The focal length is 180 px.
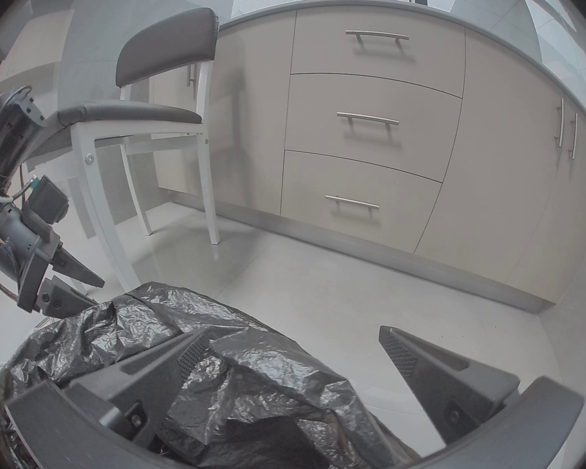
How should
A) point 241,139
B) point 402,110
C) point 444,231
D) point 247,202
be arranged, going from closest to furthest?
1. point 402,110
2. point 444,231
3. point 241,139
4. point 247,202

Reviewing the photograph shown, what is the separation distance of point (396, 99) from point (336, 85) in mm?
153

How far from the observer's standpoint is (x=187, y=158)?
695 millimetres

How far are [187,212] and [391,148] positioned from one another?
3.058 feet

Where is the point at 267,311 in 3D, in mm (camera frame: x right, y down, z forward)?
(-62, 189, 419)

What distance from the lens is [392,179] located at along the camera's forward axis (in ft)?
1.416

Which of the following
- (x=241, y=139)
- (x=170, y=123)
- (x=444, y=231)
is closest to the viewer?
(x=170, y=123)

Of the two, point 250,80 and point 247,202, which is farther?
point 247,202

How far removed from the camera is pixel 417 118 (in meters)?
0.337

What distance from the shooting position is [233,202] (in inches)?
27.49

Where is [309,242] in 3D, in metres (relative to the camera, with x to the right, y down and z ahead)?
(0.066, 0.032, 0.708)

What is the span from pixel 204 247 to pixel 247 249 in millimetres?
165

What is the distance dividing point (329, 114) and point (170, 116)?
383 millimetres

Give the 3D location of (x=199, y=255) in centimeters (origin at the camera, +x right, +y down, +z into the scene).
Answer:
(-32.6, 7.0, 58.1)

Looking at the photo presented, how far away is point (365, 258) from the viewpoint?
0.631m

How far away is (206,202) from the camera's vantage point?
55.8cm

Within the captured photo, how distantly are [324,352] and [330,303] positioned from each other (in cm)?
14.0

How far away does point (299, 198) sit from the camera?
574 millimetres

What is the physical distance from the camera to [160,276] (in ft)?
1.518

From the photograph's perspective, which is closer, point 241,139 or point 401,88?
point 401,88

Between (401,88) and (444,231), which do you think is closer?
(401,88)

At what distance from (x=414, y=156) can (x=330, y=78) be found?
0.969 feet

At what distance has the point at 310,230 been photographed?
2.230ft
